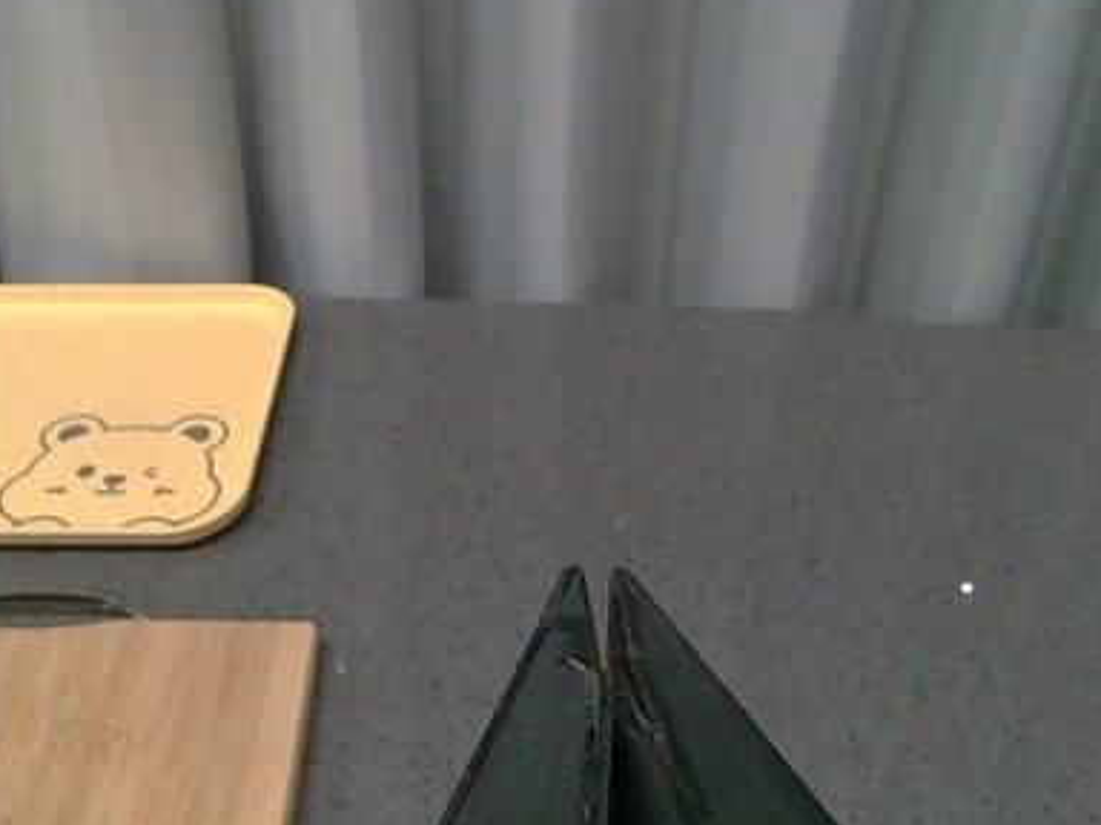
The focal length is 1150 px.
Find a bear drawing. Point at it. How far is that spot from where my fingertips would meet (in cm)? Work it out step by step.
Where the fingertips would meet: pixel (561, 599), depth ~ 10.0 cm
Bear drawing: pixel (104, 474), depth ~ 55.8 cm
Ahead = object depth - fingertip depth = 55.8 - 10.0 = 45.8 cm
Right of the fingertips ~ -18.7 cm
Down from the fingertips ~ 4.1 cm
Distance = sqrt(ahead**2 + right**2 + down**2) = sqrt(45.8**2 + (-18.7)**2 + 4.1**2) = 49.6 cm
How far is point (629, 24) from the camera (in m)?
0.636
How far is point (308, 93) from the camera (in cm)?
64.4
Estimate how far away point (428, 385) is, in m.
0.636
